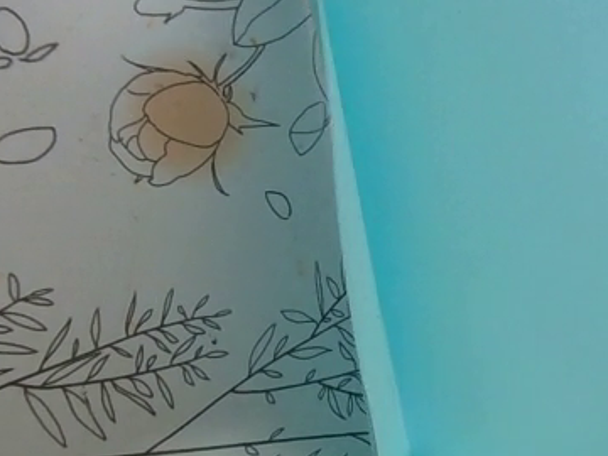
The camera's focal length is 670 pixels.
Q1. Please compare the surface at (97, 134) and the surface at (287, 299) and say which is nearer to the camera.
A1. surface at (97, 134)

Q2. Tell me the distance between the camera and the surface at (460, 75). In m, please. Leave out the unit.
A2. 0.111

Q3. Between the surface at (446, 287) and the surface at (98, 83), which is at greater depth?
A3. surface at (446, 287)

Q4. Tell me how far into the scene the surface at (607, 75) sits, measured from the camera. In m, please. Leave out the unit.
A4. 0.109

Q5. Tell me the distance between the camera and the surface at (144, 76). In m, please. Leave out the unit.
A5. 0.099

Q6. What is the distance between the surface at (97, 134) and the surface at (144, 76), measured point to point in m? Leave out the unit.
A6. 0.011

